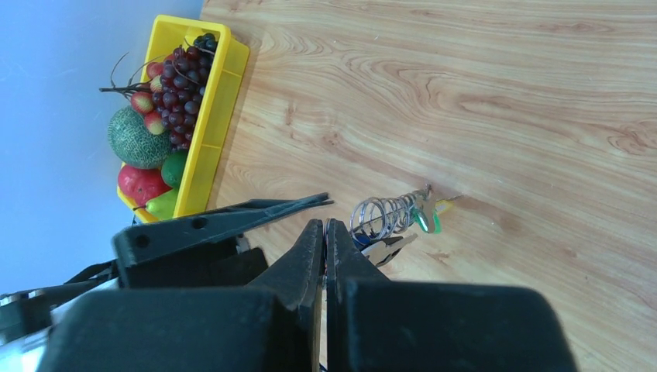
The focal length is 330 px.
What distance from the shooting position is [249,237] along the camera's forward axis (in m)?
0.527

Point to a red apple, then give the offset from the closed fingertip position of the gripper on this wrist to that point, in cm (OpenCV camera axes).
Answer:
(139,183), offset (-33.8, -2.0, 46.3)

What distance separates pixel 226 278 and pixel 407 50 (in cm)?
31.0

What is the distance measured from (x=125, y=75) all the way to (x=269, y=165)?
37.9 centimetres

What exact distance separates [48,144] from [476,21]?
712mm

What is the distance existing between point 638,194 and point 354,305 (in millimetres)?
326

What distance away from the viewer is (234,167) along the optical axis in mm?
559

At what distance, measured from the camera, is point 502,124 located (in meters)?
0.315

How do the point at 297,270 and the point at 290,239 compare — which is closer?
the point at 297,270

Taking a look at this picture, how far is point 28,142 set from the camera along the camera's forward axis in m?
0.575

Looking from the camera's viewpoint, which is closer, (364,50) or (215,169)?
(364,50)

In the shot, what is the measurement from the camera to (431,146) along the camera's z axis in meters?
0.357

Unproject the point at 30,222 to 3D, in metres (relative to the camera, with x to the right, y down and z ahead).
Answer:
(-0.559, 0.072, 0.624)

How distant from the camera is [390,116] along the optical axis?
0.388 meters

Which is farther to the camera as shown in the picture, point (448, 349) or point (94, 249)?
point (94, 249)

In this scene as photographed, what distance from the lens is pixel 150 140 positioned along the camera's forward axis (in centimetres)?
57.5

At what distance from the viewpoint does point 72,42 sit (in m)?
0.564

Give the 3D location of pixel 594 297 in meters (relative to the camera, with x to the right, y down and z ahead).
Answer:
(0.220, 0.092, 0.268)
